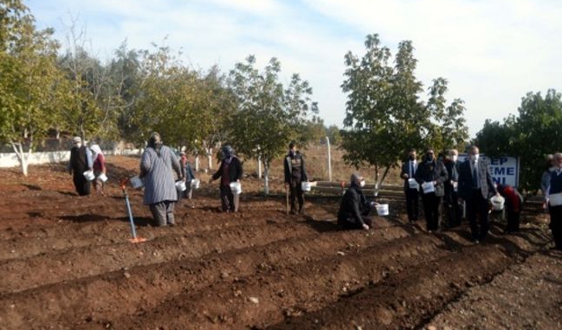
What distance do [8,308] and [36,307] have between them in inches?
10.0

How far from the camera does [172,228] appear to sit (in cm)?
935

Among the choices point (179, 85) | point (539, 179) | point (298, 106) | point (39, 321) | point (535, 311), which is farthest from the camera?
point (179, 85)

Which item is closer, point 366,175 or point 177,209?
point 177,209

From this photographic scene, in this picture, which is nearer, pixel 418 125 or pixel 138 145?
pixel 418 125

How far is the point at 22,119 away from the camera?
20.3m

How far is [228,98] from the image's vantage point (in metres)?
23.3

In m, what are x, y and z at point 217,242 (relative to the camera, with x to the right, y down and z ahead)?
(-0.97, 1.18, 8.65)

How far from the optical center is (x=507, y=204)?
10991 millimetres

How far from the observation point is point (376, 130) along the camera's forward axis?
14470 millimetres

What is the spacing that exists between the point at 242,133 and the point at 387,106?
15.0 ft

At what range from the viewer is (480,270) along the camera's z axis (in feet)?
25.9

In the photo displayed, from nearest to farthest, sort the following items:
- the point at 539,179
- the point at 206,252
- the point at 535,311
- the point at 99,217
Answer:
the point at 535,311 → the point at 206,252 → the point at 99,217 → the point at 539,179

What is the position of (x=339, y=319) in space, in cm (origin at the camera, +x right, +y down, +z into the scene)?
(54, 144, 529)

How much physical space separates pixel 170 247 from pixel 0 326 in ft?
10.6

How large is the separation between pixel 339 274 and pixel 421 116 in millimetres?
8122

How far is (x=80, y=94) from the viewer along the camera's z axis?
23.2 m

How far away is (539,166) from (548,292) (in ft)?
22.2

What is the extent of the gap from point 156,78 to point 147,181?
18.6 m

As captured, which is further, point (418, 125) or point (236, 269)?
point (418, 125)

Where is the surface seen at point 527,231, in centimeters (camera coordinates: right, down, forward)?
(481, 130, 1109)

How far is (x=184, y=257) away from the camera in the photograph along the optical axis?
794 cm

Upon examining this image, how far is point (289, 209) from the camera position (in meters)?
13.1
